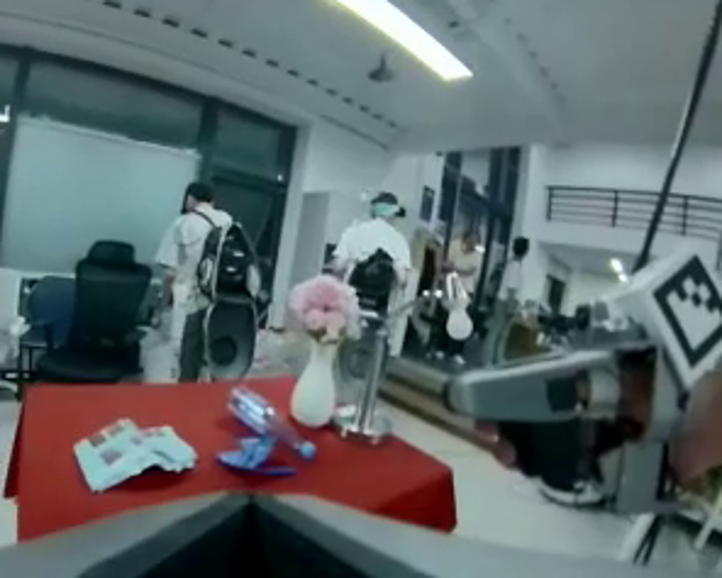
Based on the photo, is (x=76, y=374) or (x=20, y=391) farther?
(x=20, y=391)

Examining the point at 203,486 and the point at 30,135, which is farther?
the point at 30,135

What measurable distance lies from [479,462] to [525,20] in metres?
2.937

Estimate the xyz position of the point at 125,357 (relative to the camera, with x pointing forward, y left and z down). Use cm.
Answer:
(186.4, 138.5, 40.6)

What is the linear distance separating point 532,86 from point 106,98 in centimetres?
330.8

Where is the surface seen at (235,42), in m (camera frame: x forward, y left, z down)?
(2.700, 0.926, -2.113)

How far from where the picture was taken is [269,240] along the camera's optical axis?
383.5 centimetres

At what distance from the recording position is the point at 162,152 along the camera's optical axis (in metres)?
2.880

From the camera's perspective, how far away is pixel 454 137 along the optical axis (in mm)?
3969

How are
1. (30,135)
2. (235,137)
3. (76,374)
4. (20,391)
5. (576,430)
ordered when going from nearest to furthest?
1. (576,430)
2. (76,374)
3. (20,391)
4. (30,135)
5. (235,137)

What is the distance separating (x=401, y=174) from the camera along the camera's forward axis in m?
4.775

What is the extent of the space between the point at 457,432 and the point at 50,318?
329.2 cm

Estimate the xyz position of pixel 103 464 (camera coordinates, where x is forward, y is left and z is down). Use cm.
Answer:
(43.0, 37.8, 27.3)

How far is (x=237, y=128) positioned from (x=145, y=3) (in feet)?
4.947

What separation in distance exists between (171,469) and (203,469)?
0.077 metres

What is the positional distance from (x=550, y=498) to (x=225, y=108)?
13.820 ft

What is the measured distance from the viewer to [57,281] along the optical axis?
6.654ft

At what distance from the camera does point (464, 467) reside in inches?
99.13

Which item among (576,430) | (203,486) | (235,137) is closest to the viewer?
(576,430)

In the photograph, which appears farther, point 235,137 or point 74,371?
point 235,137

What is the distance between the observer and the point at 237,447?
2.146 ft

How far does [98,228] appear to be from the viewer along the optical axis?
99.02 inches

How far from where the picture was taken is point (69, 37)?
73.93 inches
